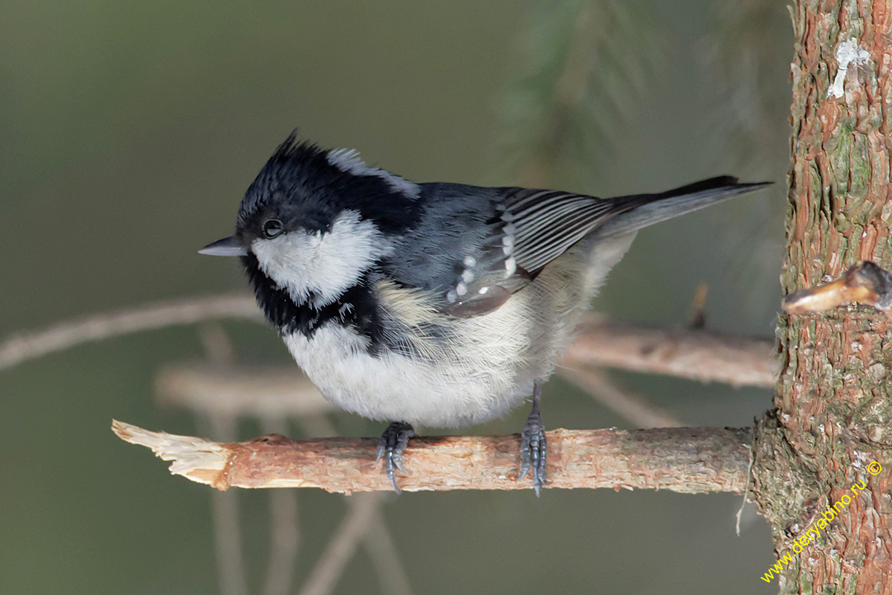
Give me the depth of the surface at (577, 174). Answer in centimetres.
21.8 cm
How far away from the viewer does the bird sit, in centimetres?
18.4 cm
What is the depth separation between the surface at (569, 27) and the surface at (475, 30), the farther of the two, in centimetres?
7.0 cm
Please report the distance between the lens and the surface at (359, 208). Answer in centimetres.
18.4 cm
